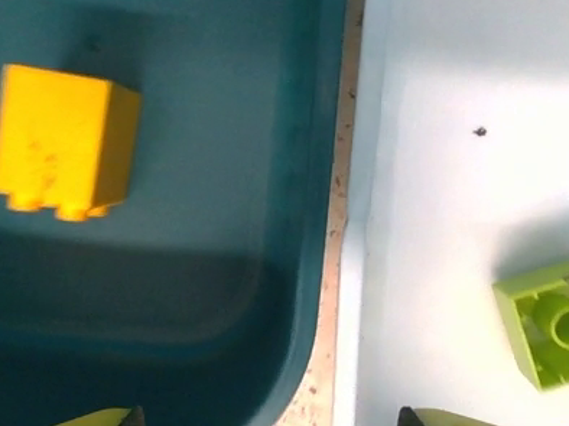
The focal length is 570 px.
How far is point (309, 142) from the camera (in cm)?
12.8
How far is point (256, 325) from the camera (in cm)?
18.9
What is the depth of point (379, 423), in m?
0.199
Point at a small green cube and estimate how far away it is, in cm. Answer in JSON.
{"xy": [566, 318], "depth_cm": 17.3}
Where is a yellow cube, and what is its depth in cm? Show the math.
Pixel: (65, 126)
Endpoints: (53, 206), (73, 73)
Size in the image = √((73 − 53)² + (206 − 73)²) = 134 px
Physical size ≈ 4.0 cm
Depth = focal length × physical size ÷ size in the image = 570 × 4.0 ÷ 134 = 17.0 cm
